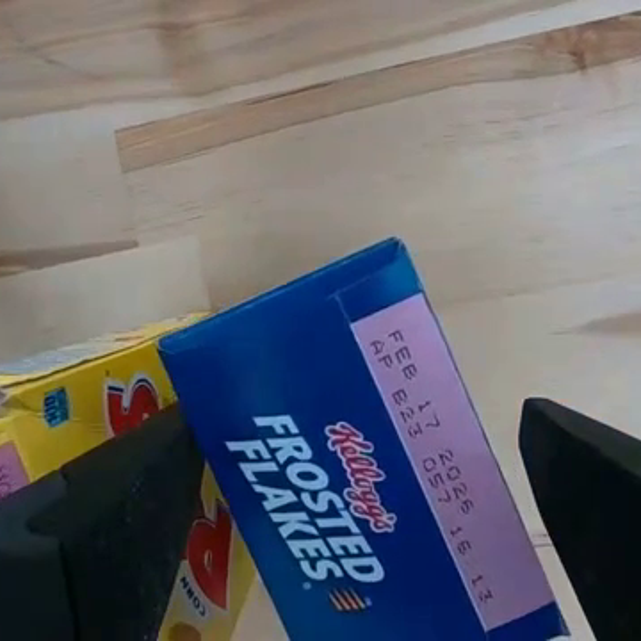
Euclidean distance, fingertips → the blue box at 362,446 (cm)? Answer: I'd put it at 1.3 centimeters.
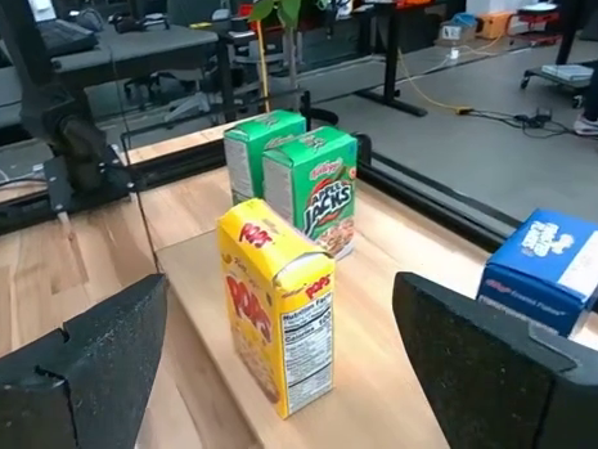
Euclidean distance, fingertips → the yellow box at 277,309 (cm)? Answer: I'd put it at 11.6 centimeters.
